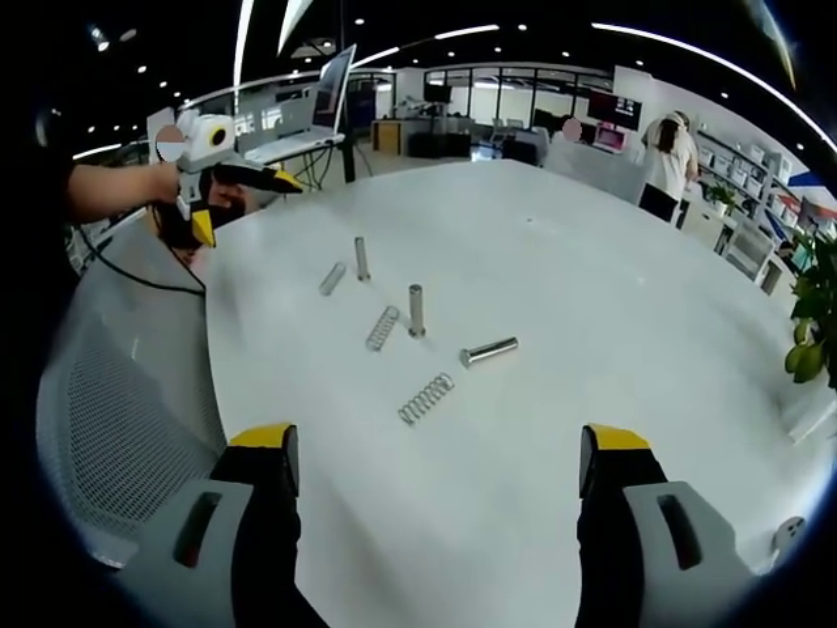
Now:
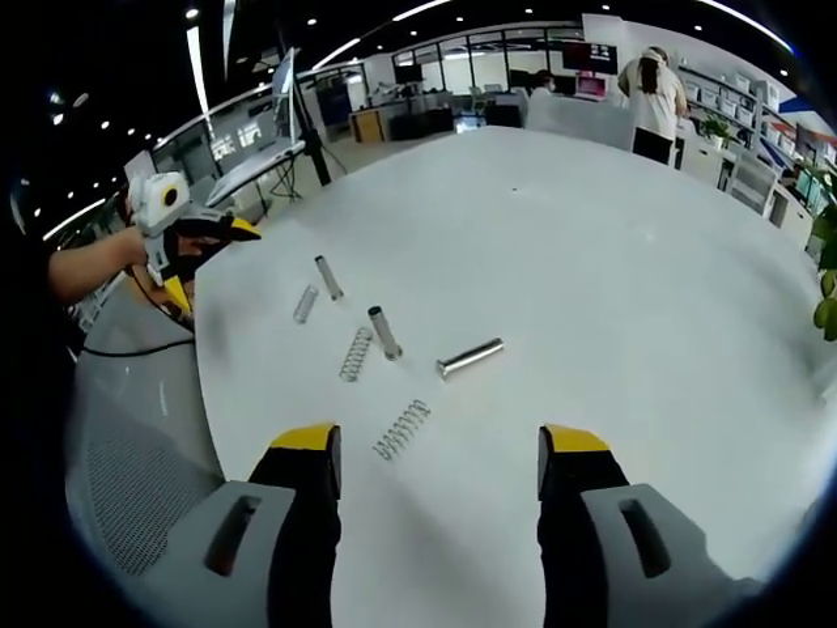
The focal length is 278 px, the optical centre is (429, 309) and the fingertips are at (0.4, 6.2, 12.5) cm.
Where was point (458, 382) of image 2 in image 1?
[477, 370]
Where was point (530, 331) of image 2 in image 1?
[539, 338]
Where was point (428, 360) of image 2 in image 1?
[450, 345]
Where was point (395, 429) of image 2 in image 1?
[420, 397]
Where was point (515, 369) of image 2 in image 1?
[527, 367]
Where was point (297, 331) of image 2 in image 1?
[321, 302]
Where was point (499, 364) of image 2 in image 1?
[513, 360]
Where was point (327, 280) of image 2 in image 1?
[359, 260]
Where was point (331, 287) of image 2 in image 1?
[361, 267]
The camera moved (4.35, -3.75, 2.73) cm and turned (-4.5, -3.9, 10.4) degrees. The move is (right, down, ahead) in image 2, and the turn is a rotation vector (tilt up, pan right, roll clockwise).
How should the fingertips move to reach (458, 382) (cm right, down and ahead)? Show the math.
Same point in image 1: (477, 370)
Lens distortion: small
With the camera's turn undone = (477, 370) rotated by (4.5, 3.9, -10.4) degrees = (504, 337)
Parallax in x = 504 - 458 = 46 px
Pixels from centre = 504 - 429 = 75 px
Depth = (focal length * move right - pixels from centre * move ahead) / parallax = (278 * 4.35 - 75 * 2.73) / 46 = (1209.3 - 204.75) / 46 = 1004.55 / 46 = 21.8 cm
Right of the camera ≈ 2.3 cm
Down from the camera ≈ 5.9 cm
Offset = (right, down, depth) - fingertips = (2.3, 5.9, 21.8) - (0.4, 6.2, 12.5) = (1.9, -0.3, 9.3) cm
Between the fingers? no
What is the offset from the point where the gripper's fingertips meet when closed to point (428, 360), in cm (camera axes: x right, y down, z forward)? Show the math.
Same point in image 1: (450, 345)
Lens distortion: small
With the camera's turn undone = (450, 345) rotated by (4.5, 3.9, -10.4) degrees = (473, 317)
Parallax in x = 473 - 428 = 45 px
Pixels from centre = 473 - 429 = 44 px
Depth = (focal length * move right - pixels from centre * move ahead) / parallax = (278 * 4.35 - 44 * 2.73) / 45 = (1209.3 - 120.12) / 45 = 1089.18 / 45 = 24.2 cm
Right of the camera = (x - centre x) * depth / focal length = (428 - 429) * 24.2 / 278 = -0.1 cm
Down from the camera = (y - centre y) * depth / focal length = (360 - 309) * 24.2 / 278 = 4.4 cm
Offset = (right, down, depth) - fingertips = (-0.1, 4.4, 24.2) - (0.4, 6.2, 12.5) = (-0.5, -1.8, 11.7) cm
Between the fingers? no
